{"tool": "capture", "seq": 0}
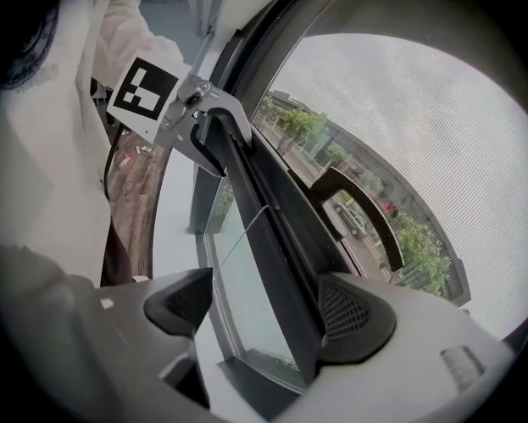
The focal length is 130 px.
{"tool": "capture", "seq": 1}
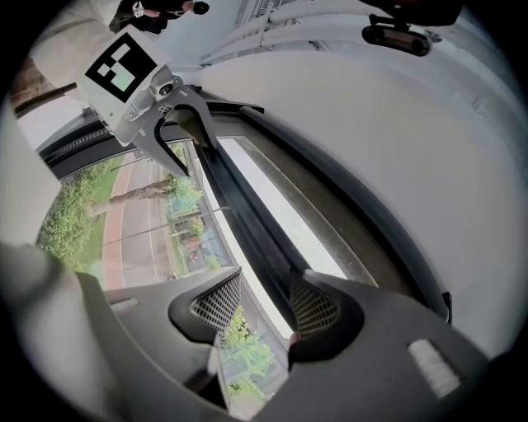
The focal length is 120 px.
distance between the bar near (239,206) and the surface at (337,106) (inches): 12.9
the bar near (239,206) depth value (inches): 4.8
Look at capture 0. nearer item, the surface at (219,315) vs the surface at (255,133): surface at (255,133)
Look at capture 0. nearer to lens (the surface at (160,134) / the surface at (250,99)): surface at (160,134)
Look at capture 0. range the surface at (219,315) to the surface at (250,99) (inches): 42.4
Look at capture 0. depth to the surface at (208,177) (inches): 23.1
